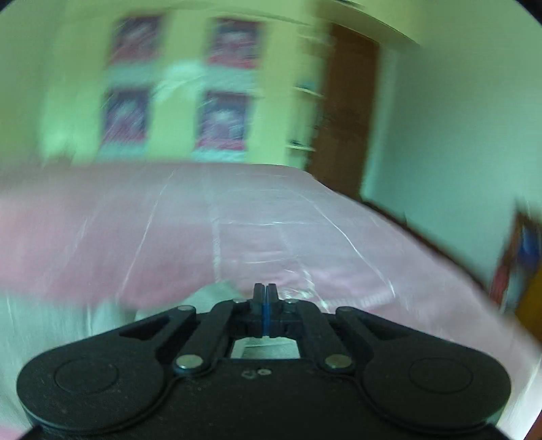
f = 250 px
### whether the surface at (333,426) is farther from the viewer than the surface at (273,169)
No

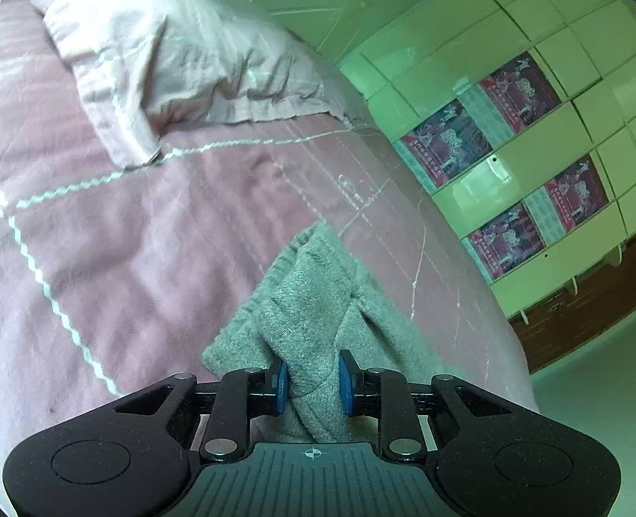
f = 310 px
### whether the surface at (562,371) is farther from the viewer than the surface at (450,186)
Yes

